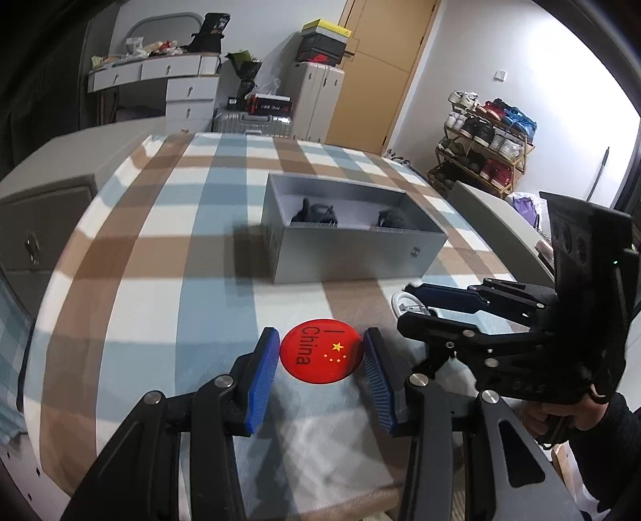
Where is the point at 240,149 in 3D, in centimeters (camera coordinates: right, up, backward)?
(-16.7, 25.7, -44.2)

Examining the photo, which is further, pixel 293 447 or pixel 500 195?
pixel 500 195

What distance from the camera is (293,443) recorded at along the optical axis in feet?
0.415

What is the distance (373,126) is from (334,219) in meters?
2.426

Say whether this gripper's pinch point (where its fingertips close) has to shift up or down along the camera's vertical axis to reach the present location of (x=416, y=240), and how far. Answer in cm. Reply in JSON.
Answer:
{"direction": "up", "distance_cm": 6.8}

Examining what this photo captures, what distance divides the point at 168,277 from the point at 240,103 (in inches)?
58.82

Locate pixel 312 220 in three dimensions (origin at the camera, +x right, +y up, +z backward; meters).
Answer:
(-0.009, 0.055, -0.250)

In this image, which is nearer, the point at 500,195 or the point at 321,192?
the point at 321,192

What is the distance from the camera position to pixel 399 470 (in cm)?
12.1

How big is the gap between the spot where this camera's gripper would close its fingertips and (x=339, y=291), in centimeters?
10.4

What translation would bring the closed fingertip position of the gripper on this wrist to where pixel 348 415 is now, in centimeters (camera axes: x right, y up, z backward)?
(1.9, -6.2, -1.8)

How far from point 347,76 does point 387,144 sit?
86.8cm

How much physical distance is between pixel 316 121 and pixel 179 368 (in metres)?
1.766

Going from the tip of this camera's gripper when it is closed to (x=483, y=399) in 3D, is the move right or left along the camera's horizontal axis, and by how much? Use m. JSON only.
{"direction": "right", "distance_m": 0.054}

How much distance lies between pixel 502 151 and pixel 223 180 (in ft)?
5.115

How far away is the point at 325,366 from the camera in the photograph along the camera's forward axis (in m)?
0.108

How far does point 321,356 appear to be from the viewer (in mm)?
112

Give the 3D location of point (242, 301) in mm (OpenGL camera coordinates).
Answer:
(-64, -23, -194)

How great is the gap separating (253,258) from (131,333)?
13.3cm

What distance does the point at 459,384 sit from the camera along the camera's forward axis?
0.604ft

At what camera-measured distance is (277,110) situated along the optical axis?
121.2cm

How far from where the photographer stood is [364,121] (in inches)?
81.76

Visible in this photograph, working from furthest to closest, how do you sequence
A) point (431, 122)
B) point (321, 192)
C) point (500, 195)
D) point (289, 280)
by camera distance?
1. point (431, 122)
2. point (500, 195)
3. point (321, 192)
4. point (289, 280)

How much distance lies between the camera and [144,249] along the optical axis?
199 millimetres

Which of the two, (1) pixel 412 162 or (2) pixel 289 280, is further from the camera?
(1) pixel 412 162

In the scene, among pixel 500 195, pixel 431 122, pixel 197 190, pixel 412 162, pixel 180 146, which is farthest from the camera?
pixel 412 162

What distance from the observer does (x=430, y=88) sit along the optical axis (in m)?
1.708
